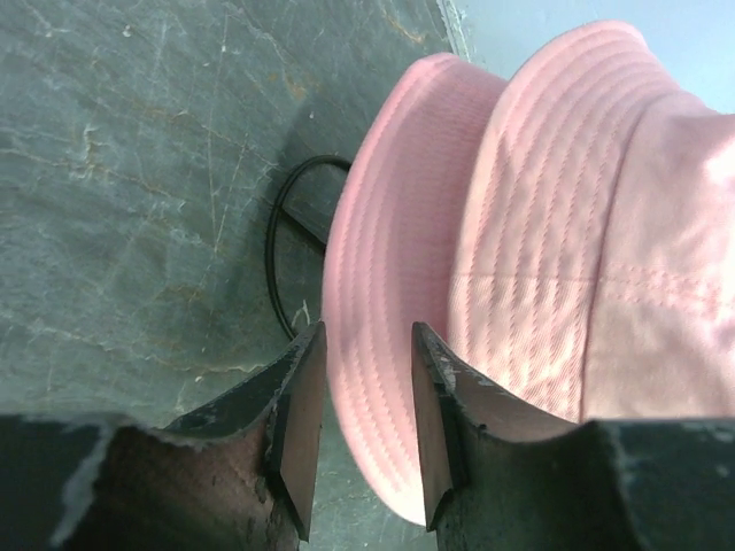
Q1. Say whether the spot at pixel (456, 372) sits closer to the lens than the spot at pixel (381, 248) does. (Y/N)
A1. Y.

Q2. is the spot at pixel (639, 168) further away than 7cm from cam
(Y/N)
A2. Y.

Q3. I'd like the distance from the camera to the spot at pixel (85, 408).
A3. 17.6cm.

